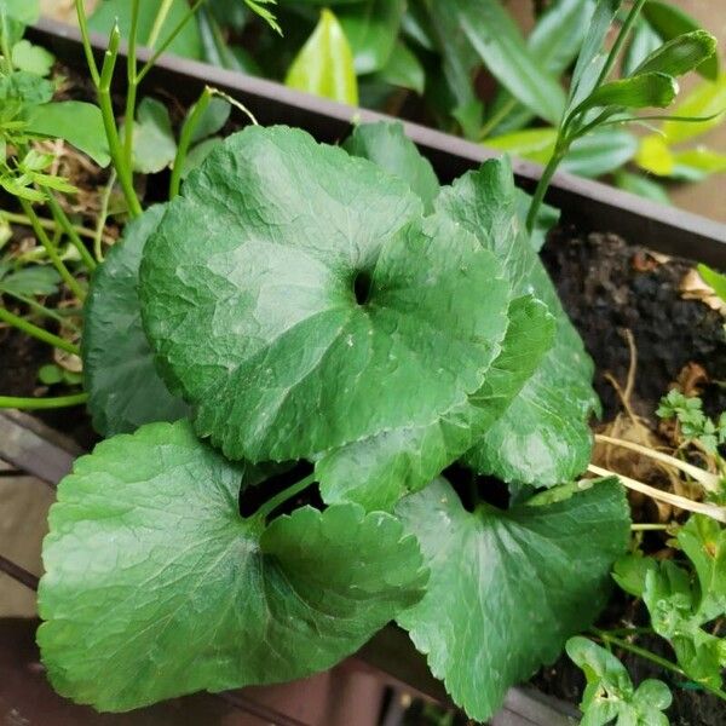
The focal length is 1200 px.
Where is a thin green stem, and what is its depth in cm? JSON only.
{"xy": [110, 122], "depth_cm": 37.8}
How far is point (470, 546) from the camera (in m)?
0.395
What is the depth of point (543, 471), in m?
0.382
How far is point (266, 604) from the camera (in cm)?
36.0
